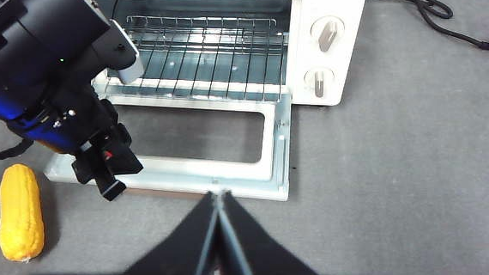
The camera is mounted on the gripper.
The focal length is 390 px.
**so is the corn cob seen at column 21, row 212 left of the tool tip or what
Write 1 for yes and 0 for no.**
1

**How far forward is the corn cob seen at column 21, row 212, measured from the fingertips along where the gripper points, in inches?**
10.5 inches

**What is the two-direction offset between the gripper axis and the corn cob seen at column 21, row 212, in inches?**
8.8 inches to the left and 7.0 inches down

